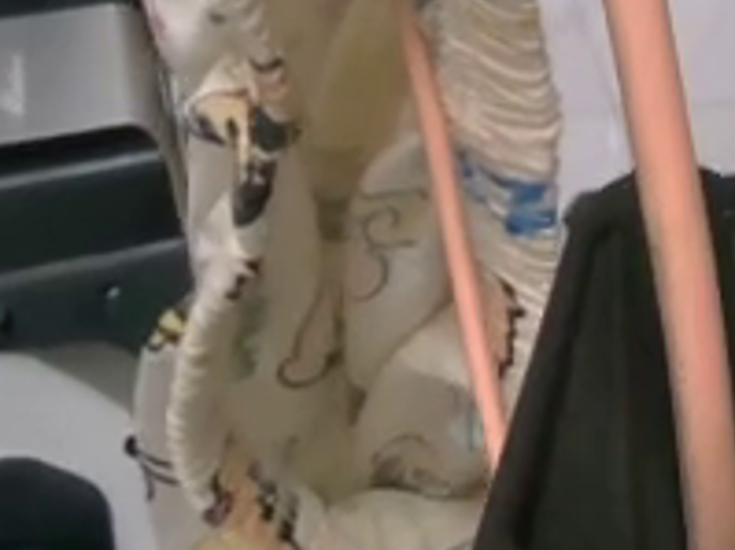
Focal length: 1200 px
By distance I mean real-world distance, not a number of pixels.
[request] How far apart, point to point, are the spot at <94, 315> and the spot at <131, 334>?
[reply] Best guess: 14 millimeters.
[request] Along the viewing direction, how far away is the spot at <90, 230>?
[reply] That's 407 millimeters.
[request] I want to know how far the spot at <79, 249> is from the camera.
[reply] Somewhere near 408 millimeters.
